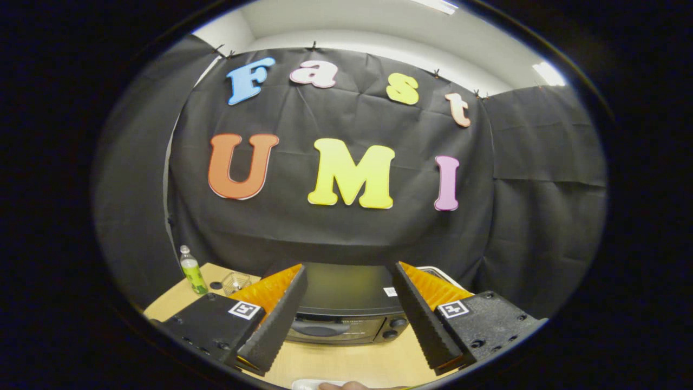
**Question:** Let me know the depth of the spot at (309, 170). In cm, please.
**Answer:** around 64.5 cm

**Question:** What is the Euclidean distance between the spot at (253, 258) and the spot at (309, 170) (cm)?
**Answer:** around 44.6 cm

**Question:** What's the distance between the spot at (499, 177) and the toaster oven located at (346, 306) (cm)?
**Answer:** around 109.1 cm

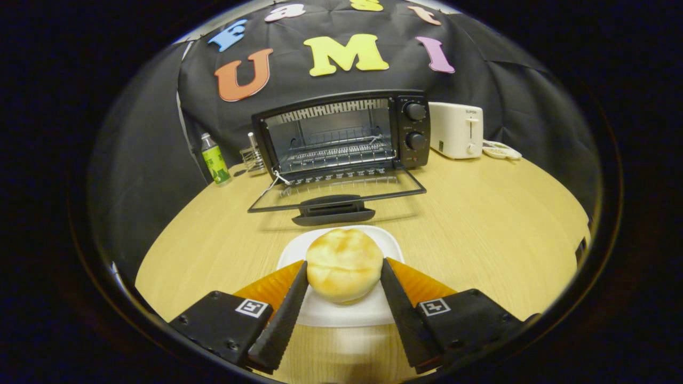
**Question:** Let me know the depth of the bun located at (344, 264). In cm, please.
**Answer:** around 12.0 cm

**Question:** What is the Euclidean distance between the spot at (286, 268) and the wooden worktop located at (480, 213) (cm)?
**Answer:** around 26.0 cm

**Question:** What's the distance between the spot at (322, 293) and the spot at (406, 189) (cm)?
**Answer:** around 23.8 cm

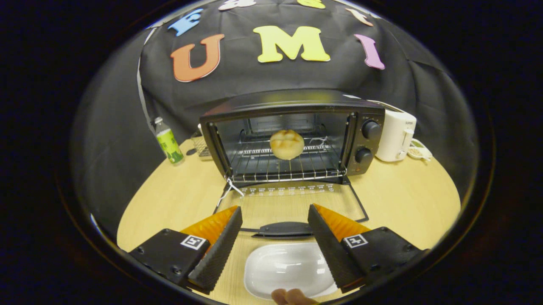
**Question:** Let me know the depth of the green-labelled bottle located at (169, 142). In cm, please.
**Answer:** around 35.6 cm

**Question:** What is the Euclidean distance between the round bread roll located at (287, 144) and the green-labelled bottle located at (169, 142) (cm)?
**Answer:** around 38.5 cm

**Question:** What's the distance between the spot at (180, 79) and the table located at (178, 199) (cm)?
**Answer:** around 62.4 cm

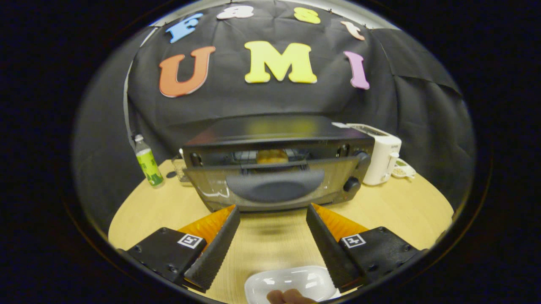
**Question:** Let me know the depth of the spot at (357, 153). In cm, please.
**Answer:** around 19.3 cm

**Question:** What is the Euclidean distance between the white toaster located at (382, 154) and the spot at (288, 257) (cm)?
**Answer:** around 32.4 cm

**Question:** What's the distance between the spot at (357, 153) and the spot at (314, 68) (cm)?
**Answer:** around 57.5 cm

